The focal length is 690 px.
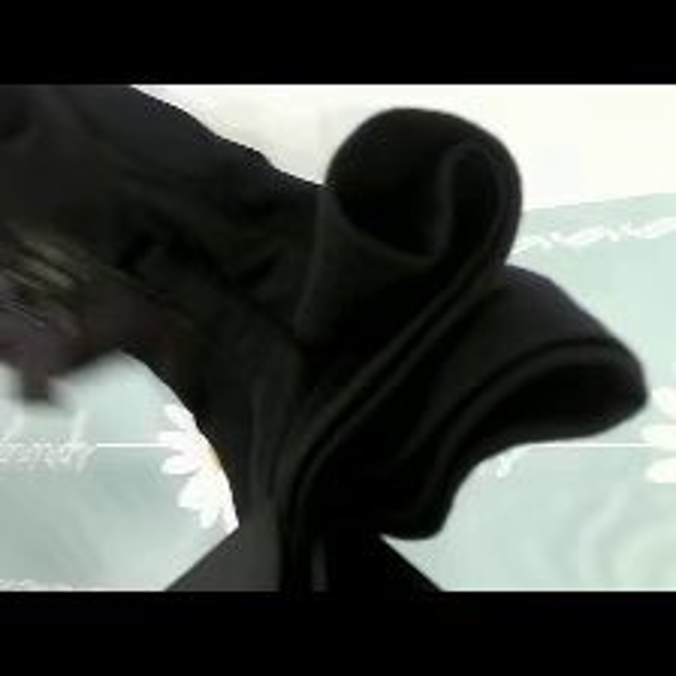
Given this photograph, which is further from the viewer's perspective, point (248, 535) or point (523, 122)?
point (523, 122)

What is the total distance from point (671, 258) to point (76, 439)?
43.0cm

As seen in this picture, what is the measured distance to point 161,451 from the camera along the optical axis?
0.515 metres

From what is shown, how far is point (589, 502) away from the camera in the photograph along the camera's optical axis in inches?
15.70

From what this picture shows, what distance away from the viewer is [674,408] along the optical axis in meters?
0.382

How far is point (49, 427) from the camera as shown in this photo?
56.0 centimetres

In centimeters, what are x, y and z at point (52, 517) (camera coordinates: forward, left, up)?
(55.9, 19.4, -11.5)

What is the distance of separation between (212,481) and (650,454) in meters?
0.281

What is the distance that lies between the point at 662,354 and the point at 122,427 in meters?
0.369

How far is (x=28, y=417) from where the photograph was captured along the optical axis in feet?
1.869

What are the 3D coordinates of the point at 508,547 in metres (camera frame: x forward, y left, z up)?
(0.416, -0.129, -0.104)

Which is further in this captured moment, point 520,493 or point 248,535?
point 520,493

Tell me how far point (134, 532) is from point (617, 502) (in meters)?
0.335

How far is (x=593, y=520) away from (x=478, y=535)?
0.215 ft

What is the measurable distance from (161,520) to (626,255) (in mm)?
358

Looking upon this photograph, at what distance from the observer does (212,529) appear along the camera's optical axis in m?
0.496

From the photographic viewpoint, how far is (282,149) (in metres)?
0.473

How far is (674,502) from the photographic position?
383 mm

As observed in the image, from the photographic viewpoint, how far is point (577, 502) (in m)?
0.401

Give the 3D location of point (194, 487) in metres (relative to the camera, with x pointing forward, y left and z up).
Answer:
(0.502, 0.072, -0.081)
